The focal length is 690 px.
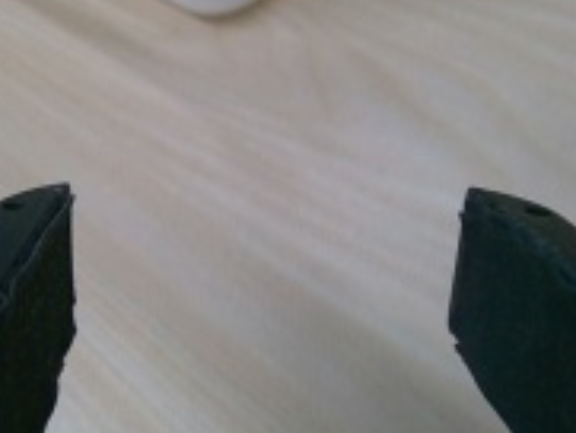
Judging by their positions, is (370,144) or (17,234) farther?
(370,144)

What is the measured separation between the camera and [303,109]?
0.695ft

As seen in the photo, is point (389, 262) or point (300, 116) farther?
point (300, 116)

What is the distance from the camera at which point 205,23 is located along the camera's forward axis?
239mm

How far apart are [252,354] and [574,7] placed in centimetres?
13.6

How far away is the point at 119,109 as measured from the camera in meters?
0.228

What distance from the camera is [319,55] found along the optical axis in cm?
22.1

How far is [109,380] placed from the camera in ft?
0.597

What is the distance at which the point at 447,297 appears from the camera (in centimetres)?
17.6

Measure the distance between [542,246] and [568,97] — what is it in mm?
125

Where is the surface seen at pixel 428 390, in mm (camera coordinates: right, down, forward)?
(31, 40, 166)

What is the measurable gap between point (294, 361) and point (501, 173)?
0.073 metres

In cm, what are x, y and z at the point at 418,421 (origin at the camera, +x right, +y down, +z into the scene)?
(2.9, 4.6, 16.3)

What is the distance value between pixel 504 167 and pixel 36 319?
142mm

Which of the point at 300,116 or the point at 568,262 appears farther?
the point at 300,116

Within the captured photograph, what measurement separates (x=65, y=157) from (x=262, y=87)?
6.9cm

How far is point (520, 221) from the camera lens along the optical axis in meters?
0.091

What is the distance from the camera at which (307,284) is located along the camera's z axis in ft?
0.606

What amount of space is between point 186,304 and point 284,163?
50 millimetres

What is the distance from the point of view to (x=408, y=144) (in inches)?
7.81

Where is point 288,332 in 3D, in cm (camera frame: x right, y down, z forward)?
(-0.1, 2.9, 17.9)

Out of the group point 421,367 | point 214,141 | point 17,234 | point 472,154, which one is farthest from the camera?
point 214,141

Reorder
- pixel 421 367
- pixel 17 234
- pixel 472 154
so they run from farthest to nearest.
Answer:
1. pixel 472 154
2. pixel 421 367
3. pixel 17 234
